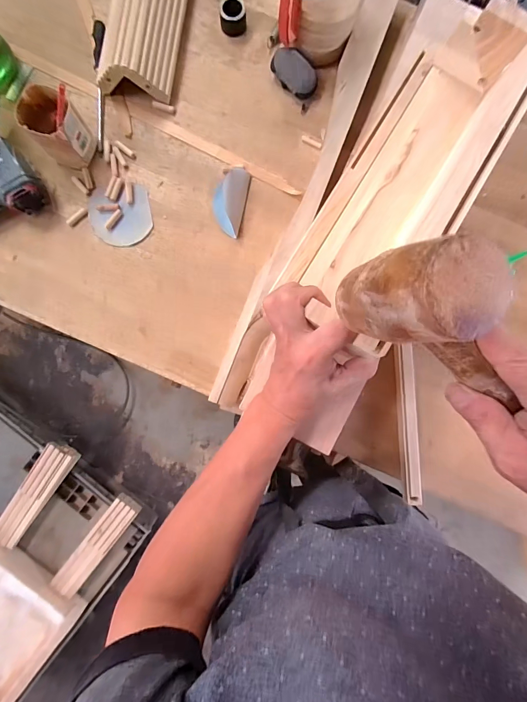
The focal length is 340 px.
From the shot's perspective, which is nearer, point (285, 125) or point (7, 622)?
point (285, 125)

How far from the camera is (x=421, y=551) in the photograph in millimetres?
312

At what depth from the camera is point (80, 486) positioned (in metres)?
1.169

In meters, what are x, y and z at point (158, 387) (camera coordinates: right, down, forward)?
(-0.415, 0.144, 1.336)

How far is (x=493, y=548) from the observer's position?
52.31 inches

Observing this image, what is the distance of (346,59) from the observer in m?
0.570

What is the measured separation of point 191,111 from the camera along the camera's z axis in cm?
61.4

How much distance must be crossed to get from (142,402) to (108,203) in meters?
0.893

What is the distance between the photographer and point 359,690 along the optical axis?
0.173 meters

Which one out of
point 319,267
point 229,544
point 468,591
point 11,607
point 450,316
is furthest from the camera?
point 11,607

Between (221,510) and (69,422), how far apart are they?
122.4cm

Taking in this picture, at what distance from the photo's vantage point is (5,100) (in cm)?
62.4

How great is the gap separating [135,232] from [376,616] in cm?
62.3

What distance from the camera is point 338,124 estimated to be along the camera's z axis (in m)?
0.571

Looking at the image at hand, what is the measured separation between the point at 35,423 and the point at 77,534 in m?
0.440

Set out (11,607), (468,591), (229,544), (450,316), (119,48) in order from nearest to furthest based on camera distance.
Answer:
1. (450,316)
2. (468,591)
3. (229,544)
4. (119,48)
5. (11,607)

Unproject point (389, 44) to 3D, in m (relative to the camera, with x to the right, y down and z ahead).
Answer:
(0.229, -0.558, 0.611)

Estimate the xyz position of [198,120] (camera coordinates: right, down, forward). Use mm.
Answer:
(-119, -420, 613)

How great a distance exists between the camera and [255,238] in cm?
60.0

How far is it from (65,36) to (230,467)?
0.853 m

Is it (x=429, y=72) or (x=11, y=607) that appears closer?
(x=429, y=72)

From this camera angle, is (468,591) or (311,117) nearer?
(468,591)

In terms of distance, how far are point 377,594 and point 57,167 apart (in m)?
0.789
